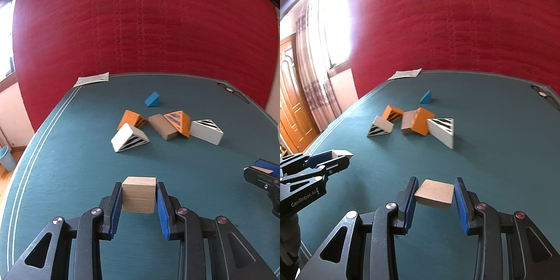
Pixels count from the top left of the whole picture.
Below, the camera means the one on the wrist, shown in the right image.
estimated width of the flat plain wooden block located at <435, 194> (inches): 1.2
